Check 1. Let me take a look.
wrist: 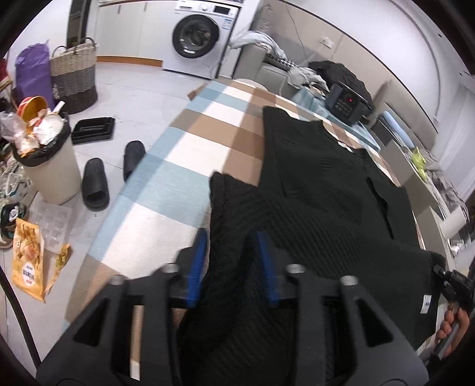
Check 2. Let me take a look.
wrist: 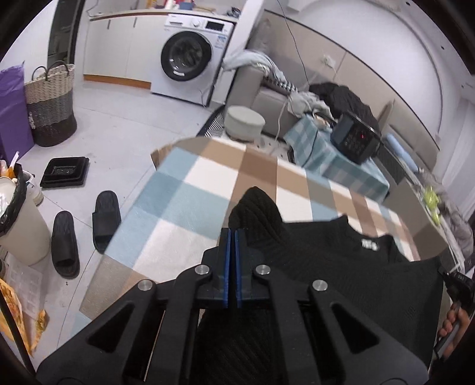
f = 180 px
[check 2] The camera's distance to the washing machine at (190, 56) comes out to 122.7 centimeters.
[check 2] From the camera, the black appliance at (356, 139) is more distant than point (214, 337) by 67.3 centimeters.
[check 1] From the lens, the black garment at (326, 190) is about 24.2 centimeters away.
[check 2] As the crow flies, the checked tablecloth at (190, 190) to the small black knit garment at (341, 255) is 22.6 centimeters.
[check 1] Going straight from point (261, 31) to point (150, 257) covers 196.6 centimeters.
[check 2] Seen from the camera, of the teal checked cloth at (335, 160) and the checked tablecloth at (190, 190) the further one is the teal checked cloth.
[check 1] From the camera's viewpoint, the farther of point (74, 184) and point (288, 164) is point (74, 184).
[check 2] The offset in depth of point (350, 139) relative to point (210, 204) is 57.7 centimeters.
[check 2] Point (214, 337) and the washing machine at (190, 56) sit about 167.9 centimeters from each other.
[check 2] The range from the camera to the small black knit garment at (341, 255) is 21.0 centimeters.
